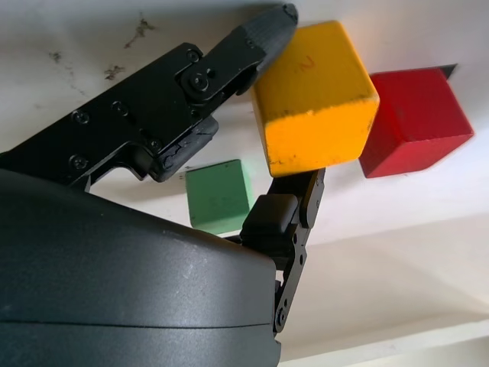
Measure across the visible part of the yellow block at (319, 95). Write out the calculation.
True size ≈ 4.8 cm
Opposite edges: (255, 111), (371, 83)
Size in pixels = √((371 − 255)² + (111 − 83)²) = 119 px
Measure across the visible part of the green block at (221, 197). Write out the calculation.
True size ≈ 5.1 cm
Opposite edges: (188, 202), (250, 193)
Size in pixels = √((250 − 188)² + (202 − 193)²) = 63 px
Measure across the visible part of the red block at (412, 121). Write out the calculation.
True size ≈ 6.6 cm
Opposite edges: (405, 70), (419, 170)
Size in pixels = √((419 − 405)² + (170 − 70)²) = 101 px
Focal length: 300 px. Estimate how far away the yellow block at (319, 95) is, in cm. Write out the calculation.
Depth = focal length × true size ÷ size in pixels = 300 × 4.8 ÷ 119 = 12.1 cm
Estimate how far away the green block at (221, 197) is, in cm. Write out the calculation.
Depth = focal length × true size ÷ size in pixels = 300 × 5.1 ÷ 63 = 24.3 cm
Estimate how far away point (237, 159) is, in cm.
25.1
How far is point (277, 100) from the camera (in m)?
0.122
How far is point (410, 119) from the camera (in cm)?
16.8
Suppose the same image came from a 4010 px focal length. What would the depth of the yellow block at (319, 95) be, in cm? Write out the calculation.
Depth = focal length × true size ÷ size in pixels = 4010 × 4.8 ÷ 119 = 161.7 cm
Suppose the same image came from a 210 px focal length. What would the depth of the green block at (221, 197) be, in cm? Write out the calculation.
Depth = focal length × true size ÷ size in pixels = 210 × 5.1 ÷ 63 = 17.0 cm
